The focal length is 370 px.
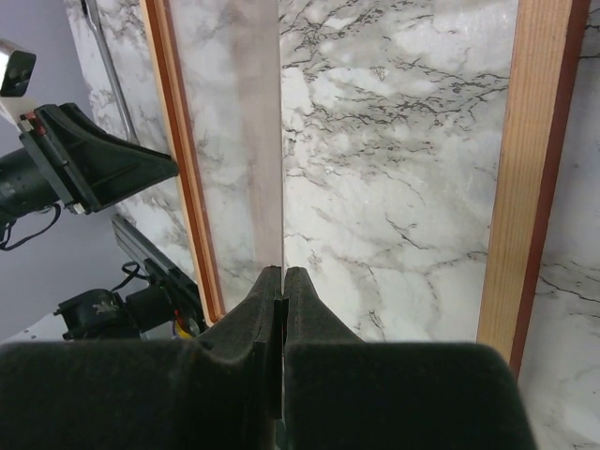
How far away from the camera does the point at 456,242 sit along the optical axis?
0.182 metres

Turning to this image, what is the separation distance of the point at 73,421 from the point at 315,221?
0.234 metres

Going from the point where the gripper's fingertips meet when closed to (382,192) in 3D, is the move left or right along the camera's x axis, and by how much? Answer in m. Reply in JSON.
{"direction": "right", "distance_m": 0.051}

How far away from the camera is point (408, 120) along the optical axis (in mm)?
181

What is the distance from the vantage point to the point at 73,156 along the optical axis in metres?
0.331

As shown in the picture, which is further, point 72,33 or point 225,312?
point 72,33

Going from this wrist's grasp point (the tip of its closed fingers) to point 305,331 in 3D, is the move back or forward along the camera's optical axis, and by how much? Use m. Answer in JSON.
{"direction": "back", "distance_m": 0.068}

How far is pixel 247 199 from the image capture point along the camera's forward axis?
32.2cm

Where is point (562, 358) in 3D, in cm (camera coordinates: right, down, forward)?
(11.4, 5.8, 16.0)

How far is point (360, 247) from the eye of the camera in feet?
0.770

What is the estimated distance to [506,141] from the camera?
0.134 meters

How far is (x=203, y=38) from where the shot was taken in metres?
0.296

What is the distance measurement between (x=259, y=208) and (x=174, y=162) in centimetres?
11.8

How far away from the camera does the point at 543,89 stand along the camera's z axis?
119 mm

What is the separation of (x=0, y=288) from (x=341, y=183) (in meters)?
0.751

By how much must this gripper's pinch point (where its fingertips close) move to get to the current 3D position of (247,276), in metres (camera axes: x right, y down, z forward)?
(-0.049, 0.029, 0.219)

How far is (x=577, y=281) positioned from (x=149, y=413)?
0.169m

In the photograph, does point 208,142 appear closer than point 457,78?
No

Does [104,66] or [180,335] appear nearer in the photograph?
[104,66]

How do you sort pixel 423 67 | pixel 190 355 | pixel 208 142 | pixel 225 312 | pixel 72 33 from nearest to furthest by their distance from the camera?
pixel 190 355, pixel 423 67, pixel 208 142, pixel 225 312, pixel 72 33

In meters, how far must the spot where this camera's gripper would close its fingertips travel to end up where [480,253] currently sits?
0.094

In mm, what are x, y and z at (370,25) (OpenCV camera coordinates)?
(34, -99, 180)

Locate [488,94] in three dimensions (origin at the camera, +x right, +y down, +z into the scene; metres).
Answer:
(0.077, -0.055, 0.150)

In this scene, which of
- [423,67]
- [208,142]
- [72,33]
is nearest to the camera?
[423,67]

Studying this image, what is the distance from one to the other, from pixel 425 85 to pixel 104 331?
1.652 ft

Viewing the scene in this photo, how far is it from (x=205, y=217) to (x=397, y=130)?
26.3cm

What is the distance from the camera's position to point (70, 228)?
0.726 m
